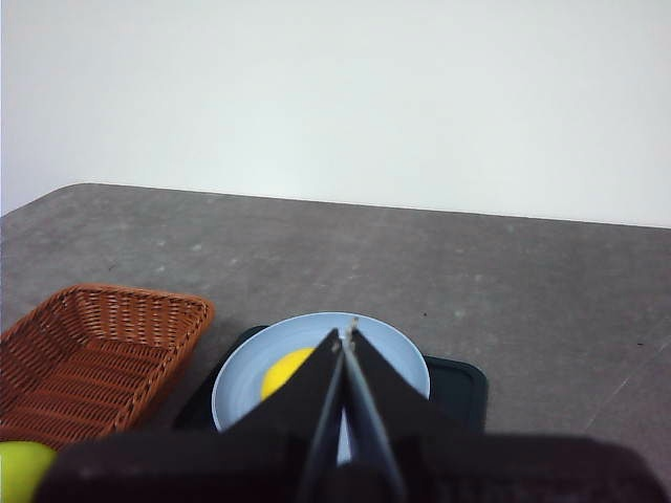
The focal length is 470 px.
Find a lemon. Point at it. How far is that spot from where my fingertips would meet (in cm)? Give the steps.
Where the fingertips would meet: pixel (347, 363), depth ≈ 12.3 cm
Lemon: pixel (283, 364), depth ≈ 41.8 cm
Forward = object depth - fingertip depth = 41.8 - 12.3 = 29.5 cm
Right of the fingertips ≈ -5.4 cm
Down from the fingertips ≈ 7.2 cm
Distance = √(forward² + right² + down²) = √(29.5² + (-5.4)² + 7.2²) = 30.8 cm
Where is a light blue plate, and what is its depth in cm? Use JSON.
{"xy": [236, 393], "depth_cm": 44.5}
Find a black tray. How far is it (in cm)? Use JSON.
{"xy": [457, 383], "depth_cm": 46.2}
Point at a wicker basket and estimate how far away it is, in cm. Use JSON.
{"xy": [99, 351], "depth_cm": 52.1}
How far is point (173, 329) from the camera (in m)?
0.514
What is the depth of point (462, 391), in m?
0.452
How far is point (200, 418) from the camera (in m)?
0.438
